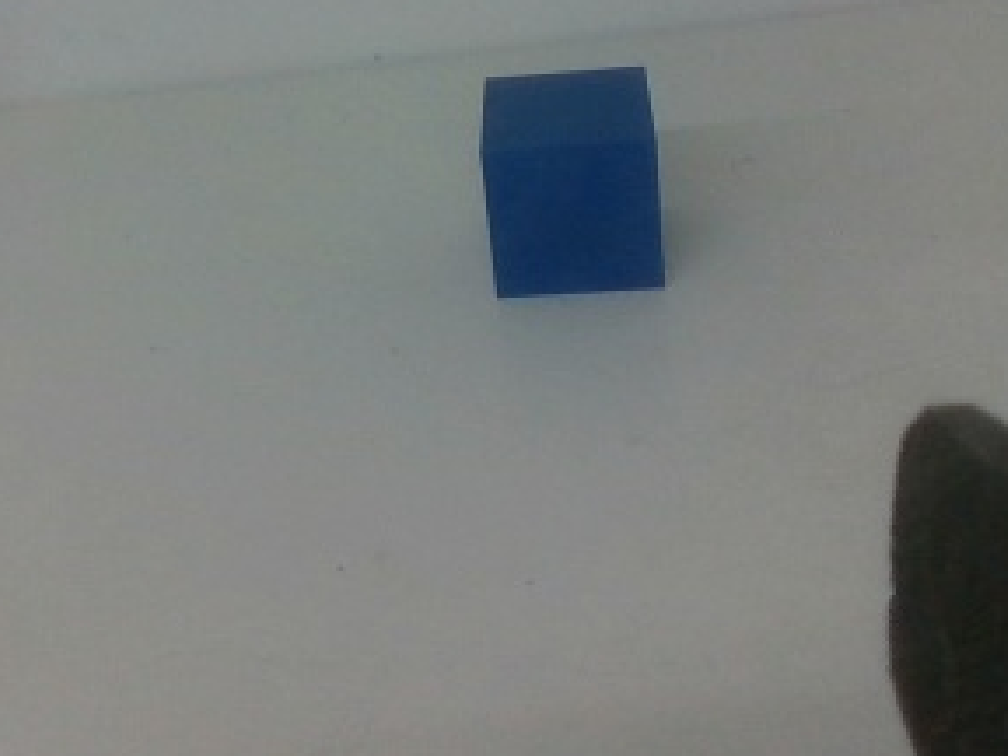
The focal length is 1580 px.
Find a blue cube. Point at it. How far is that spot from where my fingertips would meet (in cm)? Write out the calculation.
Where the fingertips would meet: at (440, 525), depth ≈ 11.9 cm
Blue cube: at (575, 180), depth ≈ 45.4 cm
Ahead = object depth − fingertip depth = 45.4 − 11.9 = 33.5 cm
Right of the fingertips ≈ 4.9 cm
Down from the fingertips ≈ -1.8 cm
Total distance = √(ahead² + right² + down²) = √(33.5² + 4.9² + (-1.8)²) = 33.9 cm
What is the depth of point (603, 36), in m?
0.65
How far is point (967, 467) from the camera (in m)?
0.10
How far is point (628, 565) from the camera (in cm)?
37.1
